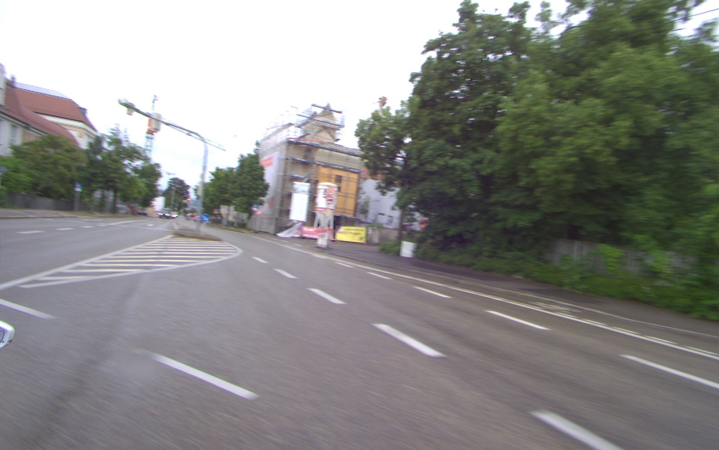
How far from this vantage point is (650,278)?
13.9m

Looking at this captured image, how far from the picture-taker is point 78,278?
22.1 ft

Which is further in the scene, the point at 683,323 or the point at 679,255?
the point at 679,255

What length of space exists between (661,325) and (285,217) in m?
42.4

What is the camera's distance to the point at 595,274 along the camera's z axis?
15181mm

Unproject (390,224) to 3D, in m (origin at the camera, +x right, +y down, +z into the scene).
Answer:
(4.21, -1.44, 52.76)

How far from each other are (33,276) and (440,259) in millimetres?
19687

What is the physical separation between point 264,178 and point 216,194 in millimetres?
17047

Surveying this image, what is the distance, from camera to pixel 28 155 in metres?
37.0

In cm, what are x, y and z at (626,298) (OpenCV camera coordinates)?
(986, 226, 1375)

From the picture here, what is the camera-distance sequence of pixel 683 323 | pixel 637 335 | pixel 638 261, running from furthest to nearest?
pixel 638 261, pixel 683 323, pixel 637 335

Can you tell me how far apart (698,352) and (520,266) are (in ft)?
34.3

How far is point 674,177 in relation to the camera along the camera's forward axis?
15401mm

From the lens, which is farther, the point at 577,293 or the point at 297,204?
the point at 297,204

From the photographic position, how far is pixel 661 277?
42.0ft

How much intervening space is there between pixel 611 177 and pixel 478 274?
7351mm

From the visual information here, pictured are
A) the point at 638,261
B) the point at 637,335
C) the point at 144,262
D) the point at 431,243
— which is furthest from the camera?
the point at 431,243

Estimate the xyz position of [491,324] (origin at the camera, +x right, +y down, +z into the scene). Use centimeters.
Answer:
(272, 179, 773)

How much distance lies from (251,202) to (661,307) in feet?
132

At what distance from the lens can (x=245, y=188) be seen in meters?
44.8

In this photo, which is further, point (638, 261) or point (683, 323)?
point (638, 261)

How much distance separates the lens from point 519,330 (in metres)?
7.54

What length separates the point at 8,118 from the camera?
40.1 m
